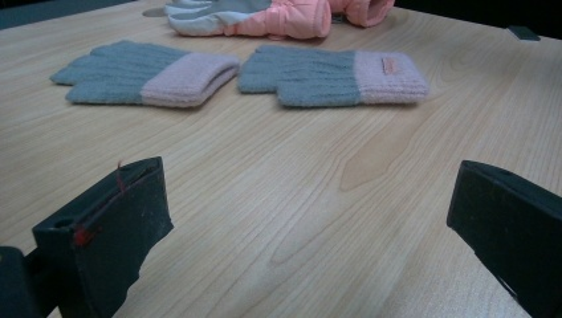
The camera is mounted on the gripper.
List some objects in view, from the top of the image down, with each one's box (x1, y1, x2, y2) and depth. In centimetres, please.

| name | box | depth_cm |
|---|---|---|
| gray knit glove | [50, 41, 239, 107] | 25.4 |
| gray knit glove | [239, 45, 428, 107] | 24.5 |

